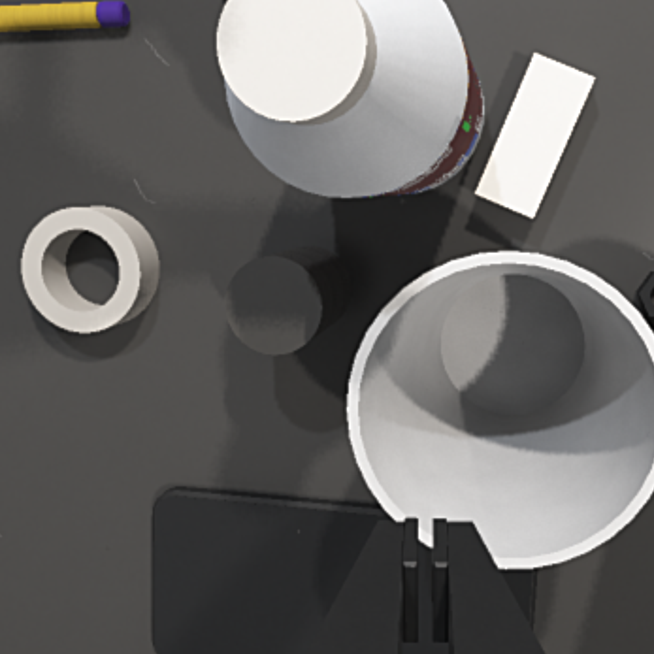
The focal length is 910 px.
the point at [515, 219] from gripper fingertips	21.6 centimeters
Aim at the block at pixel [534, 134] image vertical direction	Up
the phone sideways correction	Left: 6.0 centimeters
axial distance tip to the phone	19.6 centimeters
